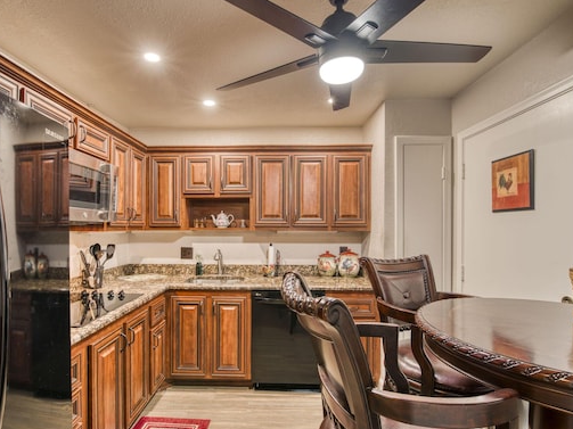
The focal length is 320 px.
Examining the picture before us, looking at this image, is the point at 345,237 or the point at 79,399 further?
the point at 345,237

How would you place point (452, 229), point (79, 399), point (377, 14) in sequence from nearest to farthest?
point (377, 14)
point (79, 399)
point (452, 229)

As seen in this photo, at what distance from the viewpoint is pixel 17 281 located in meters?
0.92

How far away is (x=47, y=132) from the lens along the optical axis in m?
1.10

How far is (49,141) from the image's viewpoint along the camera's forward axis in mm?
1113

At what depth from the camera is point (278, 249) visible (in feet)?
11.8

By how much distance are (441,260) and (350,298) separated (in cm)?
87

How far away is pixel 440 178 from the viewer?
2.96 m

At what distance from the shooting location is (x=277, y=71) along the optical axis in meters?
1.72

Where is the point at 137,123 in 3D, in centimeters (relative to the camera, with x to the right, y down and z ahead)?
(-162, -98, 340)

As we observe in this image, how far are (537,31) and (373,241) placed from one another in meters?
1.91

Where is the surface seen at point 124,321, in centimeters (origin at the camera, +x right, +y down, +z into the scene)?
(-106, 70, 201)

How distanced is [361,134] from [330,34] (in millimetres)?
2359

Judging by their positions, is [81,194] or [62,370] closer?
[62,370]

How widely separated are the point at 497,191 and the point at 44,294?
269 centimetres

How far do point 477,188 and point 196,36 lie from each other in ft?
7.47

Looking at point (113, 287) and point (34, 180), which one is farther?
point (113, 287)

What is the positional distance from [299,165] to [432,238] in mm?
1398

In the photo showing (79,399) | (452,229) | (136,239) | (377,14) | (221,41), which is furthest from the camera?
(136,239)

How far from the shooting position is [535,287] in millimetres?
2038

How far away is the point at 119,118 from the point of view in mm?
3252

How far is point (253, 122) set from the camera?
345 centimetres

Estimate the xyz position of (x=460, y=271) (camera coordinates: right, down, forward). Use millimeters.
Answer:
(1431, 478, 2819)
